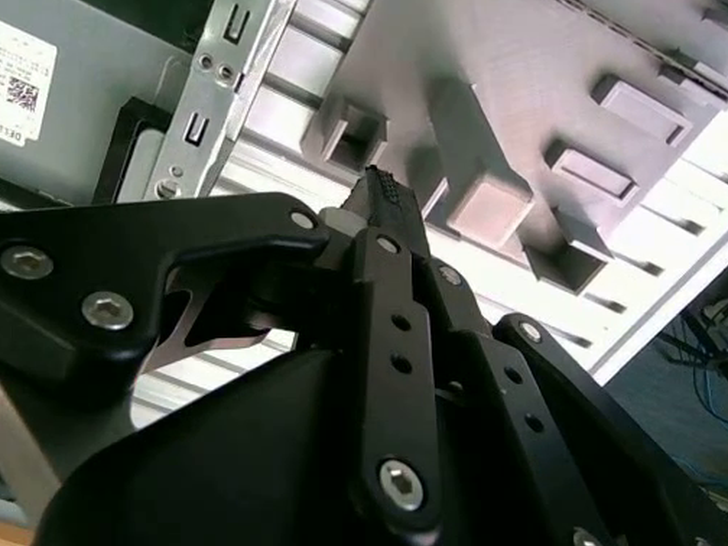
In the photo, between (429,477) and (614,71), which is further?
(614,71)

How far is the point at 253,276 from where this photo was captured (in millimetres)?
106

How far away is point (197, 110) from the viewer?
0.597ft

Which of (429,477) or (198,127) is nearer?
(429,477)

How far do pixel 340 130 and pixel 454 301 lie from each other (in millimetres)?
216

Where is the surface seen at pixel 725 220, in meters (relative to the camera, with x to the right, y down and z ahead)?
(0.251, -0.037, 0.402)

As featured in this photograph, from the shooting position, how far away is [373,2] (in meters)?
0.314

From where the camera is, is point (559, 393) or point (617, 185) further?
point (617, 185)

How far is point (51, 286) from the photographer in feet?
0.243

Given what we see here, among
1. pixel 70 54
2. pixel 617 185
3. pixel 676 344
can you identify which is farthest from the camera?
pixel 676 344

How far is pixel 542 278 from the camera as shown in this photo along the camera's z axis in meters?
0.377

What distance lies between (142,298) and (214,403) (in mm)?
18

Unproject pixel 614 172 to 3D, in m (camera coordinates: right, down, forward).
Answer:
(0.158, -0.064, 0.363)

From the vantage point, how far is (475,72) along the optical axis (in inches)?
13.21

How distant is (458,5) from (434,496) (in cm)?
30.6

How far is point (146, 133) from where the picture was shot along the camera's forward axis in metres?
0.188

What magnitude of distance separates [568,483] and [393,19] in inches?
11.62

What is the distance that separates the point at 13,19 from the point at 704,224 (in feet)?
1.380

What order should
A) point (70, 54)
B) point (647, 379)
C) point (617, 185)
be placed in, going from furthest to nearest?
1. point (647, 379)
2. point (617, 185)
3. point (70, 54)

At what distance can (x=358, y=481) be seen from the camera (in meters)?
0.066

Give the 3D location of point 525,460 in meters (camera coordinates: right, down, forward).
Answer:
(0.022, 0.025, 0.080)

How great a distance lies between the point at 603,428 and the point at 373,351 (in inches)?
1.83

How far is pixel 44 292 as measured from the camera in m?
0.073
